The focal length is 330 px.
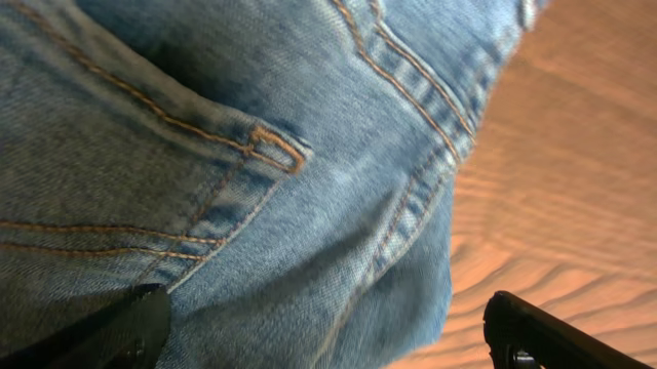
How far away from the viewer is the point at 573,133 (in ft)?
0.539

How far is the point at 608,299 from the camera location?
0.178 m

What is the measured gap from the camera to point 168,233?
10.9 centimetres

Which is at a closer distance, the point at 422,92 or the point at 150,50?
the point at 150,50

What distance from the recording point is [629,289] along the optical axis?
0.600 feet

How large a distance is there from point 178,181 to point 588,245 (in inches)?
7.79

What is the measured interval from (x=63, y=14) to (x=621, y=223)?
26.0cm

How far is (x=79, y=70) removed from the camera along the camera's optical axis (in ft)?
0.327

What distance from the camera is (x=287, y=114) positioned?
118 mm

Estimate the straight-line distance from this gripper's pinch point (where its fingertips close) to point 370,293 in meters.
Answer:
0.042

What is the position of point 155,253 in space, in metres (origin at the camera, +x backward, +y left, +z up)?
(-0.108, 0.057, -0.022)

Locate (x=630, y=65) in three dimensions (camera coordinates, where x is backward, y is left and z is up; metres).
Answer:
(-0.173, -0.158, 0.063)

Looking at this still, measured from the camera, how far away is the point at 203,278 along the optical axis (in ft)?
0.372

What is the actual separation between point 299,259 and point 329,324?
0.090ft

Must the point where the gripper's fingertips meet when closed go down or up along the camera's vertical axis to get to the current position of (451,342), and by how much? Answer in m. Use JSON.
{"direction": "down", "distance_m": 0.037}

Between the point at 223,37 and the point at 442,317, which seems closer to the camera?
the point at 223,37

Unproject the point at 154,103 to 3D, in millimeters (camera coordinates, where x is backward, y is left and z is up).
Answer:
(-106, 56, 26)

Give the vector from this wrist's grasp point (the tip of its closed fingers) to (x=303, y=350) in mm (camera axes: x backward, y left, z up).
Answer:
(-25, 9, -26)

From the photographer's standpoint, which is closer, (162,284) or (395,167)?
(162,284)

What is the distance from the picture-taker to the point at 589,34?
164 millimetres

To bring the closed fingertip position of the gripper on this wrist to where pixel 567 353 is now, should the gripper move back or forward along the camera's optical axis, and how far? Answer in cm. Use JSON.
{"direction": "back", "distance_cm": 3.1}

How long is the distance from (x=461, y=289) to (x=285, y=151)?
0.100 metres

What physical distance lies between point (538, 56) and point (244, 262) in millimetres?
160

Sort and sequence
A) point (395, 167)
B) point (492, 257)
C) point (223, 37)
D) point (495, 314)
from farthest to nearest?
1. point (492, 257)
2. point (395, 167)
3. point (223, 37)
4. point (495, 314)

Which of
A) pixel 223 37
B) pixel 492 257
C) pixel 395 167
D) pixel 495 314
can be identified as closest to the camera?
pixel 495 314

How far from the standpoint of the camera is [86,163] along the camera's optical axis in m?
0.102

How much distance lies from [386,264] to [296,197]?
0.046 meters
